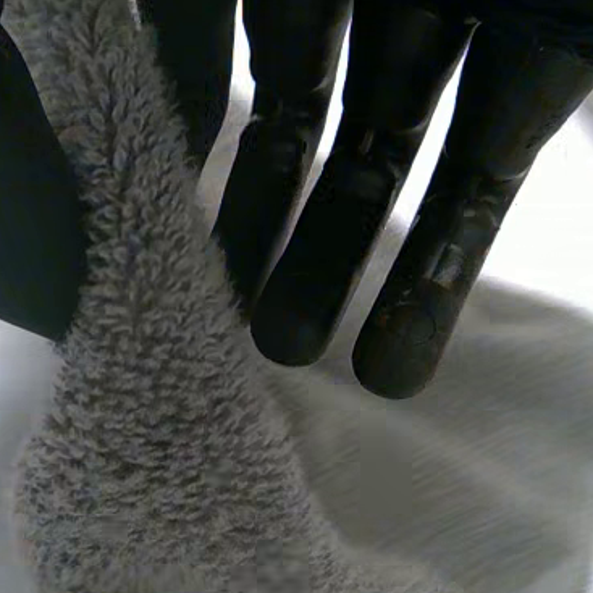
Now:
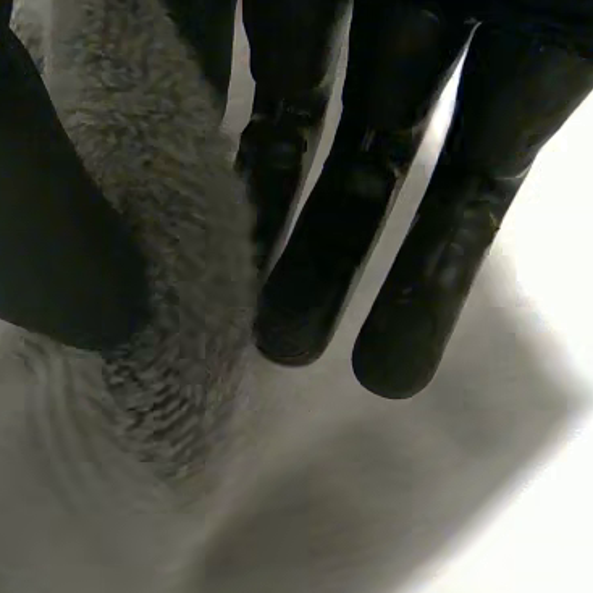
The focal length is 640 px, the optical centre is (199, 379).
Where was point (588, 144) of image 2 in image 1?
[522, 262]
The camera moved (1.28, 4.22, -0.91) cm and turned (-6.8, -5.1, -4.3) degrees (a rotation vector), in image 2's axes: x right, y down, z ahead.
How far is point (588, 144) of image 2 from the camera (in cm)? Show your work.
Same point in image 1: (522, 262)
Lens distortion: too large to triangulate
Depth by eye ≈ 42.2 cm
